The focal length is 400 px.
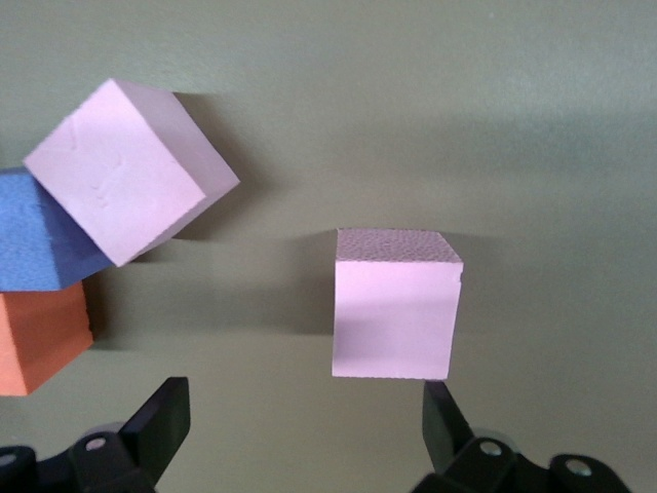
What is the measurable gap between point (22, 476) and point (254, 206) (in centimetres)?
17.0

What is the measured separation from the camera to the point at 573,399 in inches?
10.61

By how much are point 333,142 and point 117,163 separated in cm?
11.2

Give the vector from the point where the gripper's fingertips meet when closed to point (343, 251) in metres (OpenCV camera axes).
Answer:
(0.016, -0.062, 0.036)

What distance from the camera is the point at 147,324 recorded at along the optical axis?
0.269 meters

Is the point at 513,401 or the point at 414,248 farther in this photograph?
the point at 513,401

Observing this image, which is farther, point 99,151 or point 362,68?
point 362,68

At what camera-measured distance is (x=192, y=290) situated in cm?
25.9

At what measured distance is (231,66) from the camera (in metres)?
0.219

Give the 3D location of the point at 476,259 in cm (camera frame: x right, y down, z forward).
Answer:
(8.9, 0.5, 24.5)

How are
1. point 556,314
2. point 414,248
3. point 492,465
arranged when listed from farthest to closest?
1. point 556,314
2. point 414,248
3. point 492,465

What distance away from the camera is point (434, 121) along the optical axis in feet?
0.730

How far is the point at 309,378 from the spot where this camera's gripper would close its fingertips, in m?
0.113

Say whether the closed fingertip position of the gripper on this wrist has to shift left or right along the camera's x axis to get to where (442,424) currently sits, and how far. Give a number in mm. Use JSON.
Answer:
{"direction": "right", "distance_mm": 45}

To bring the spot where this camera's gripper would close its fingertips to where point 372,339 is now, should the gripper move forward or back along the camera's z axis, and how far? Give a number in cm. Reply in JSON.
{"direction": "forward", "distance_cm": 3.3}

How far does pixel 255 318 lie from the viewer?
0.263 m

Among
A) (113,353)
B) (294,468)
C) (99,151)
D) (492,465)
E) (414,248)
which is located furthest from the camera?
(294,468)

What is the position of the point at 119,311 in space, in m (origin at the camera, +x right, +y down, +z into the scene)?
(-0.143, 0.041, 0.267)

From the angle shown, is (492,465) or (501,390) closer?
(492,465)

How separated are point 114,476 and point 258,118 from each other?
7.35 inches

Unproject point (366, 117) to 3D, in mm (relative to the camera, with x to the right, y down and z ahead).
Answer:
(20, -75, 224)

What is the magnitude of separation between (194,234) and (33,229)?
0.271ft

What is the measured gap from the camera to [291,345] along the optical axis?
10.55 inches

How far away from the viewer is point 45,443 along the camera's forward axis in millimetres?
303

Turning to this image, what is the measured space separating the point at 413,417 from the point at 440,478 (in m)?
0.208

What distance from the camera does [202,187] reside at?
0.603ft

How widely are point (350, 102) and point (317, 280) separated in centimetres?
10.9
